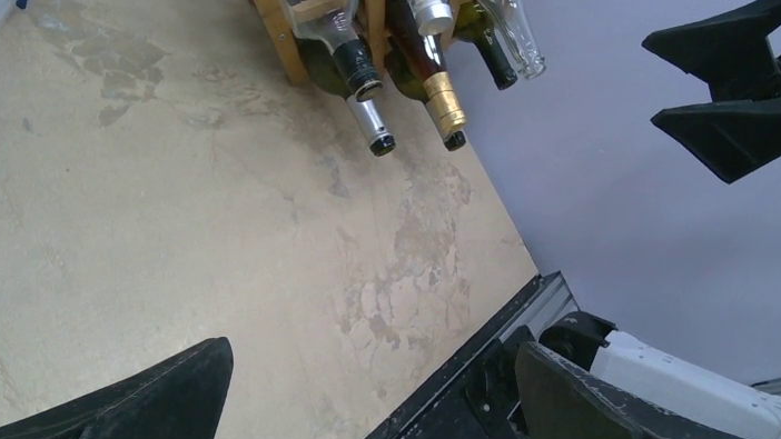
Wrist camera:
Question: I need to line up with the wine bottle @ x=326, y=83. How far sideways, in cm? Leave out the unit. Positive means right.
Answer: -7.0

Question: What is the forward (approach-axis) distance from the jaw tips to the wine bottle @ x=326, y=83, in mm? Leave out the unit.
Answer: 421

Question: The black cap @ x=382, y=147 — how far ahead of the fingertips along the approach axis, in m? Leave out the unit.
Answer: 0.367

